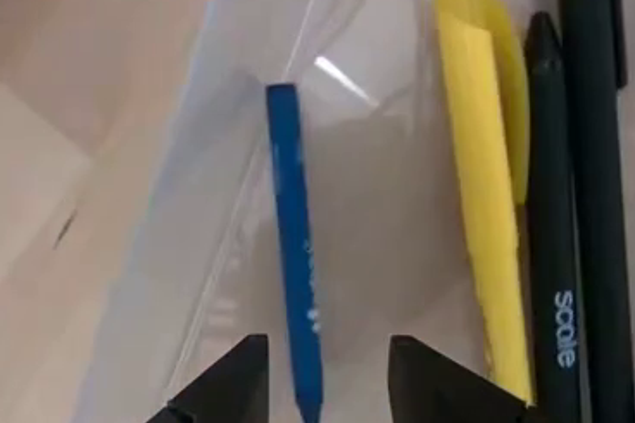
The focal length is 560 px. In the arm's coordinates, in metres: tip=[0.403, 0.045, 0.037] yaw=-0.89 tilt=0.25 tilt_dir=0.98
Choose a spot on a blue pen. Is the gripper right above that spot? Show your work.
Blue pen: pixel (283, 116)
Where the gripper would land: (332, 312)
Offset right in the picture ≈ -0.012 m
Offset up in the picture ≈ 0.050 m
Picture right, in the arm's axes = (cos(yaw), sin(yaw)) = (cos(-0.89), sin(-0.89)) = (0.629, -0.777)
Picture up, in the arm's axes = (-sin(yaw), cos(yaw)) = (0.777, 0.629)
Move = offset right × picture right + offset up × picture up = -0.012 × (0.629, -0.777) + 0.050 × (0.777, 0.629) = (0.031, 0.041) m
Target = tip + move = (0.403, 0.045) + (0.031, 0.041) = (0.434, 0.086) m
Length of the move = √(0.031² + 0.041²) = 0.051 m
Lined up (within 0.02 m)? 0.051 ≥ 0.02, so no
